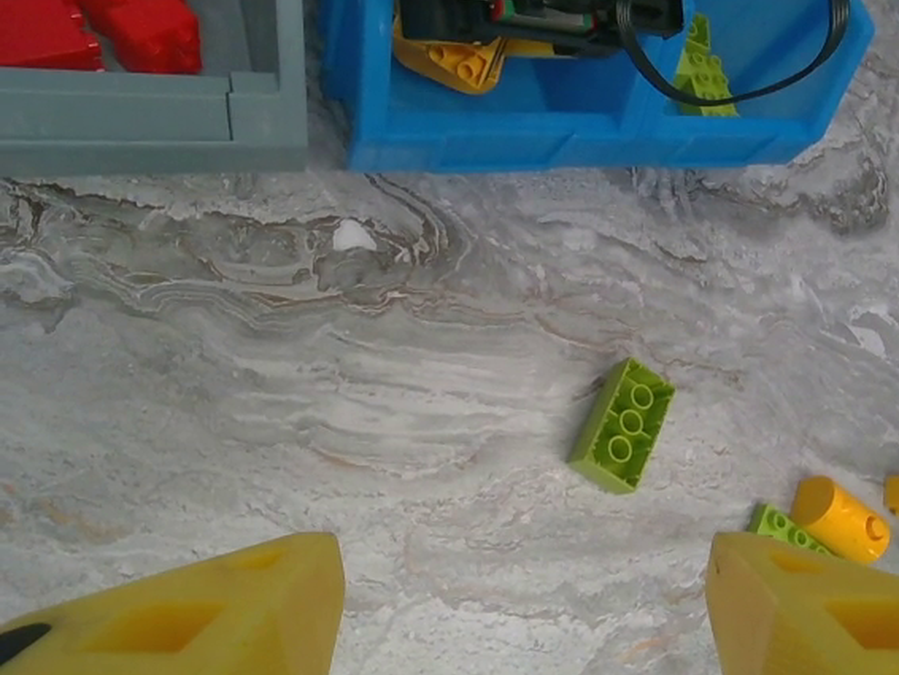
**Moving the center of a region of interest from the orange cylinder at 839,520 over to the lime green lego at 623,424, is the horizontal move to the left or right?**
left

**Would the orange cylinder at 839,520 get closer to the centre if the camera's view shifted left?**
no

**Where should a text box go to avoid covering the lime green lego at 623,424, left or right?**
left

